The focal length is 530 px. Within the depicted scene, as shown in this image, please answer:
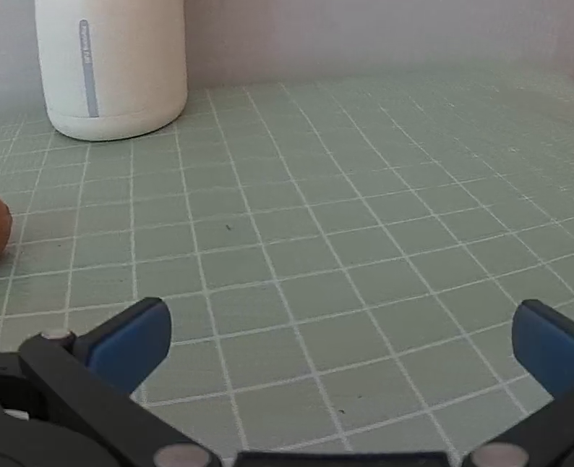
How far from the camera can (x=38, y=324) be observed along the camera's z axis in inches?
9.84

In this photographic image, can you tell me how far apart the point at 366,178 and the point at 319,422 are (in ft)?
0.68

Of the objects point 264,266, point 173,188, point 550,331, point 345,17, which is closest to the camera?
point 550,331

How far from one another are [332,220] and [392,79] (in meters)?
0.28

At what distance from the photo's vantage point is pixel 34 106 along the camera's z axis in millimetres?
496

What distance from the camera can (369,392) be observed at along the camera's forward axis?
21.9cm

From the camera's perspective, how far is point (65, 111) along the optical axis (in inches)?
16.13

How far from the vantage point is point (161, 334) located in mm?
124

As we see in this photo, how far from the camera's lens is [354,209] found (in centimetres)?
34.0

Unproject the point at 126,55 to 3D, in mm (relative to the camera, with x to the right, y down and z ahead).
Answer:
(-127, -135, 390)

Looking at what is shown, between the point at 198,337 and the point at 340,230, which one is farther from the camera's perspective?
the point at 340,230

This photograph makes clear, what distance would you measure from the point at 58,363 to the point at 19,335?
191 mm

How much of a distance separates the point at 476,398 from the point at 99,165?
1.019 ft

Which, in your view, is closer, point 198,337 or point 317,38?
point 198,337

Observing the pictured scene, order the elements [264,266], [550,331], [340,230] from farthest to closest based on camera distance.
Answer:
1. [340,230]
2. [264,266]
3. [550,331]

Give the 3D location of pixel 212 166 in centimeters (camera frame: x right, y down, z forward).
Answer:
(-5.4, -4.8, 38.8)

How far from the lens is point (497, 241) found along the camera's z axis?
1.001 ft

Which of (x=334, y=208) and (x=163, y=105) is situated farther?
(x=163, y=105)

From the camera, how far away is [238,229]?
322 millimetres

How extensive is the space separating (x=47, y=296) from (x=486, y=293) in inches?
9.12

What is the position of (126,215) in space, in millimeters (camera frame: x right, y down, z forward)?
(-103, -10, 333)

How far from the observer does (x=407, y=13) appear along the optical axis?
54.7cm

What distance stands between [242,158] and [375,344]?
20.1 cm
